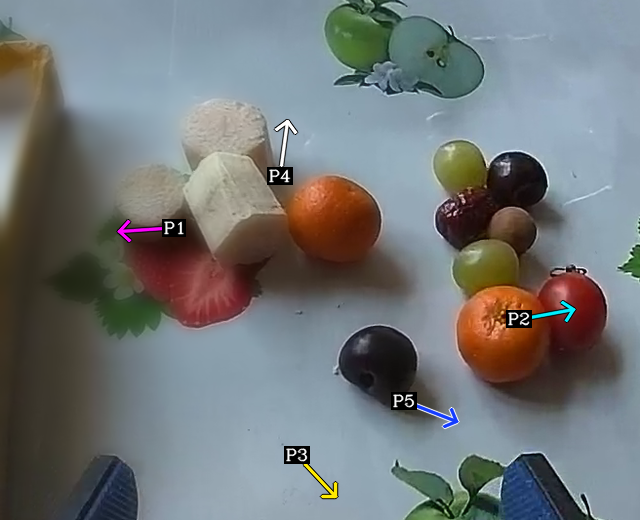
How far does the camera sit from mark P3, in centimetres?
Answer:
19.2 centimeters.
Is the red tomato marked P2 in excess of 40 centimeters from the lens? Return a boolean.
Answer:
False
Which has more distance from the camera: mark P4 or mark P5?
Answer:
Mark P4.
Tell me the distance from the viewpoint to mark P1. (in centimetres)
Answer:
24.3 centimeters.
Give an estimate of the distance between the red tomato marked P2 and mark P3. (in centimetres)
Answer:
11.4 centimeters.
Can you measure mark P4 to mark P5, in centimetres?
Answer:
16.2 centimeters.
